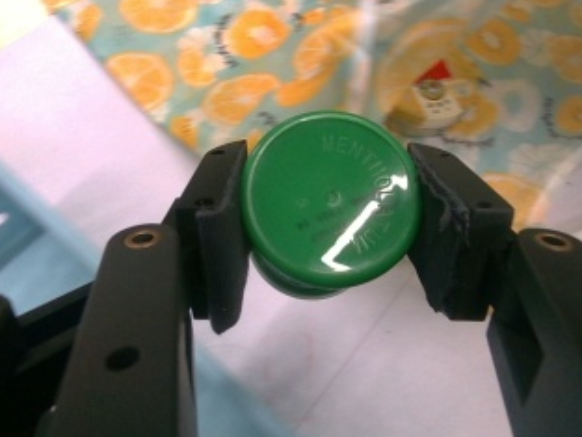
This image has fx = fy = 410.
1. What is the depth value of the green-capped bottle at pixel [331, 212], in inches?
around 3.2in
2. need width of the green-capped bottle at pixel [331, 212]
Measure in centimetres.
around 3.7cm
